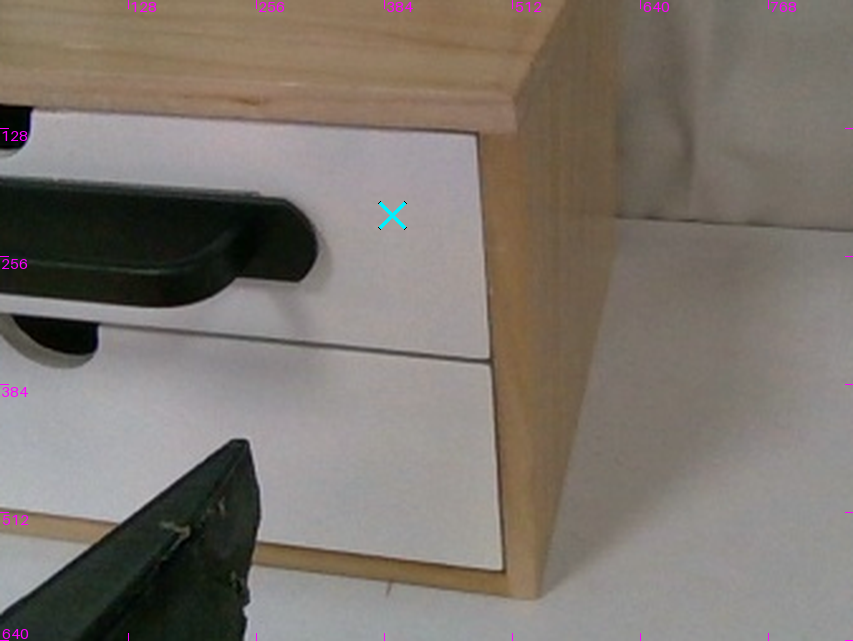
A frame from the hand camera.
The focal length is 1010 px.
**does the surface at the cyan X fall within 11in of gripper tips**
yes

